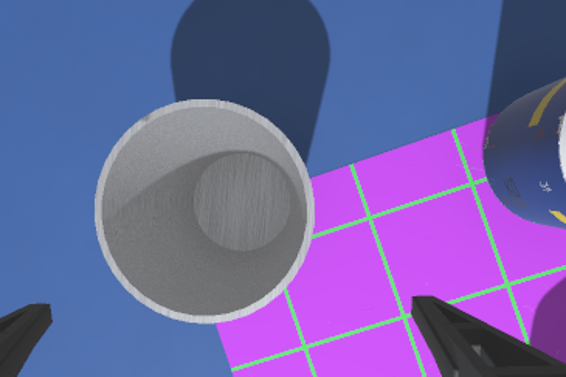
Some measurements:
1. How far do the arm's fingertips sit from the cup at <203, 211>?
around 18.0 cm
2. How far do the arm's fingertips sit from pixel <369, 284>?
around 18.6 cm
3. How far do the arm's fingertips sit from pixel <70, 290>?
around 22.3 cm
